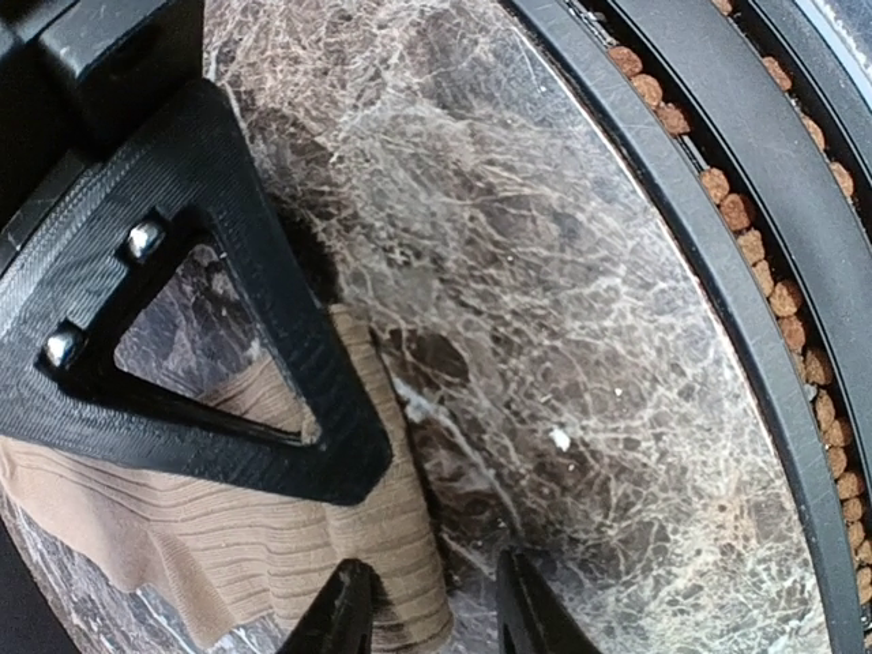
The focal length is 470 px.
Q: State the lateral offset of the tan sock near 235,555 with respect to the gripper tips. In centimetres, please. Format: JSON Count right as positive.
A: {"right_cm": -6.1}
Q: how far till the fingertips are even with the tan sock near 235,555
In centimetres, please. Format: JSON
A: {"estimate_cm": 2.3}
